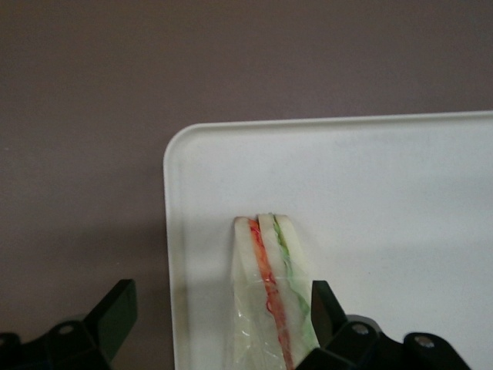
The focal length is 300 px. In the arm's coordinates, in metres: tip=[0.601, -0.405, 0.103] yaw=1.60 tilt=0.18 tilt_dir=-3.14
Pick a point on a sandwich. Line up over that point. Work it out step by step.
Sandwich: pixel (269, 293)
Where the gripper would land: (233, 254)
Gap right in the picture ≈ 0.027 m
Gap up in the picture ≈ -0.019 m
Picture right, in the arm's axes = (cos(yaw), sin(yaw)) = (cos(1.60), sin(1.60)) = (-0.029, 1.000)
Picture up, in the arm's axes = (-sin(yaw), cos(yaw)) = (-1.000, -0.029)
Move = gap right × picture right + gap up × picture up = 0.027 × (-0.029, 1.000) + (-0.019) × (-1.000, -0.029) = (0.018, 0.028) m
Target = tip + move = (0.601, -0.405) + (0.018, 0.028) = (0.619, -0.377) m
Distance to move = √(0.018² + 0.028²) = 0.033 m
Lined up before the move (within 0.02 m)? 0.033 ≥ 0.02, so no
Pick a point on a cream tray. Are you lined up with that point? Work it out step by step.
Cream tray: pixel (385, 193)
Where the gripper would land: (233, 254)
Gap right in the picture ≈ 0.135 m
Gap up in the picture ≈ 0.049 m
Picture right, in the arm's axes = (cos(yaw), sin(yaw)) = (cos(1.60), sin(1.60)) = (-0.029, 1.000)
Picture up, in the arm's axes = (-sin(yaw), cos(yaw)) = (-1.000, -0.029)
Move = gap right × picture right + gap up × picture up = 0.135 × (-0.029, 1.000) + 0.049 × (-1.000, -0.029) = (-0.053, 0.134) m
Target = tip + move = (0.601, -0.405) + (-0.053, 0.134) = (0.548, -0.271) m
Distance to move = √((-0.053)² + 0.134²) = 0.144 m
Lined up (within 0.02 m)? 0.144 ≥ 0.02, so no
